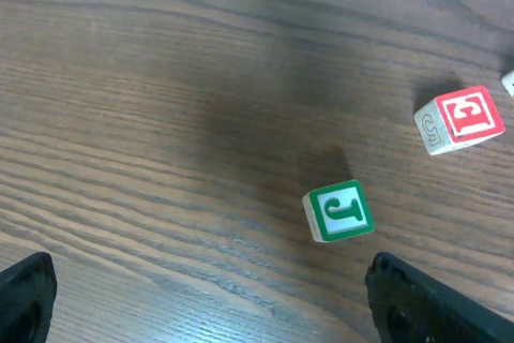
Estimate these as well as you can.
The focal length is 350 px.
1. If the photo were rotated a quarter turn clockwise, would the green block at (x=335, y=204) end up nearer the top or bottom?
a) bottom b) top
a
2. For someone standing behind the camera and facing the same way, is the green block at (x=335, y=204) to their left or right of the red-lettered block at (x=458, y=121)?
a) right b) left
b
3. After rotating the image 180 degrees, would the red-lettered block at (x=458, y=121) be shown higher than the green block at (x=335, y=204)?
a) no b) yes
a
